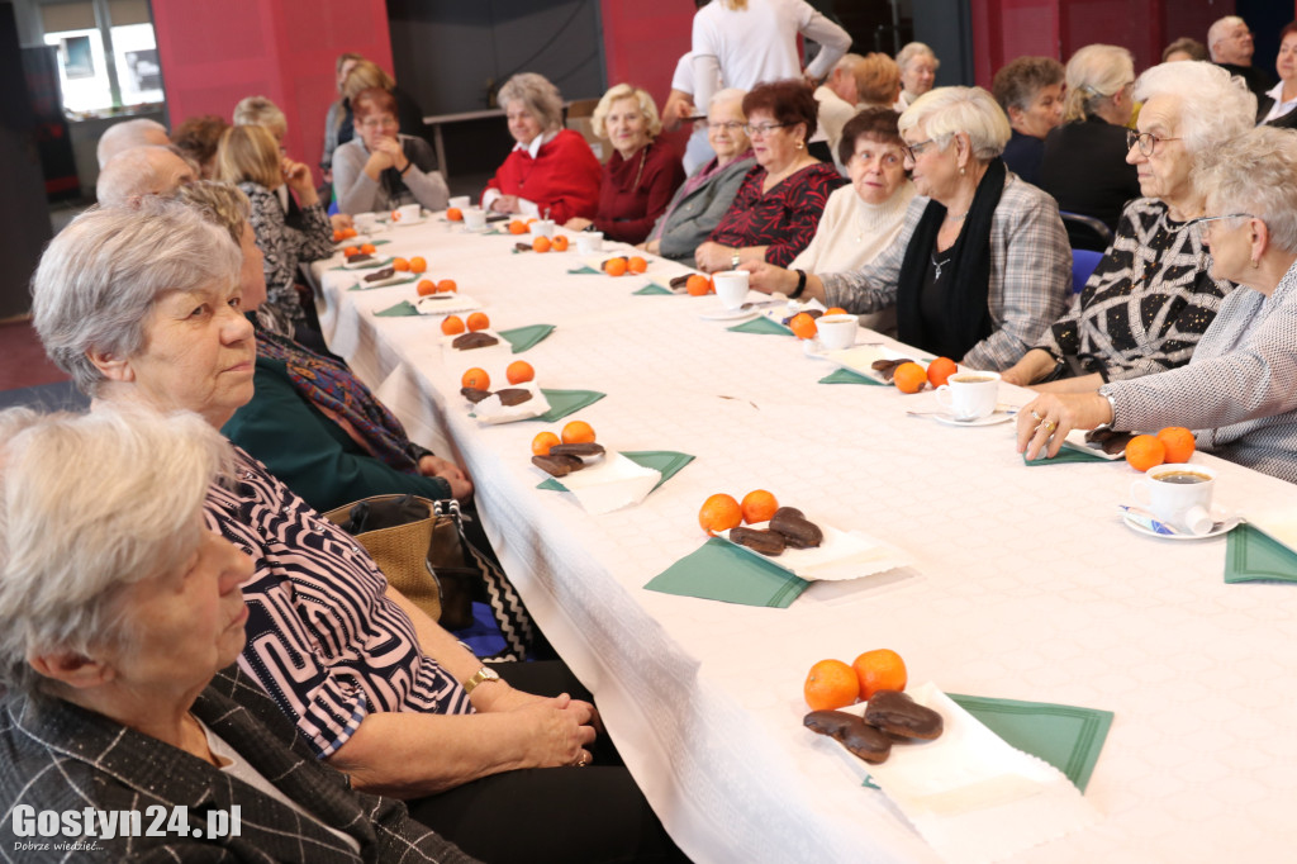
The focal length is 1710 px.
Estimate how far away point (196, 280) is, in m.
2.30
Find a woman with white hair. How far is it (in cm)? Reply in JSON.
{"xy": [1149, 243], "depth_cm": 307.7}
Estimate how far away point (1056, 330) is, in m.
3.31
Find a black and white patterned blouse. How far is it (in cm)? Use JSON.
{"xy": [323, 616], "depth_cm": 217.2}
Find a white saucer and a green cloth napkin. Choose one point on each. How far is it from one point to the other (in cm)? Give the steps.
White saucer: at (1216, 531), depth: about 211.2 cm
Green cloth napkin: at (1045, 731), depth: about 179.2 cm
Difference in the image plane: about 34.2 cm
Depth difference = 211.2 - 179.2 = 32.0 cm
Straight-line distance = sqrt(difference in the image plane^2 + depth difference^2) = sqrt(34.2^2 + 32.0^2) = 46.8 cm
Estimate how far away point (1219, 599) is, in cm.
198.6
